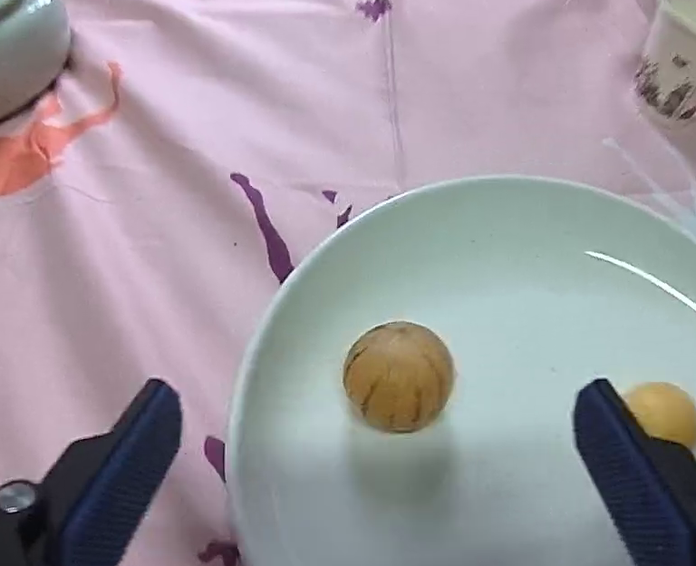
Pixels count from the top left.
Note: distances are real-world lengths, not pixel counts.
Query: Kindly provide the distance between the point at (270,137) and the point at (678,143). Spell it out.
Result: Twenty-eight centimetres.
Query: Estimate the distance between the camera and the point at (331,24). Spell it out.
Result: Thirty-nine centimetres.
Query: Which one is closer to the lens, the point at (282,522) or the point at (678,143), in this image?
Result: The point at (282,522).
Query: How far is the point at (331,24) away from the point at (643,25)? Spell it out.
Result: Twenty-nine centimetres.
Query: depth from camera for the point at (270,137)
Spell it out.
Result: Thirty-two centimetres.
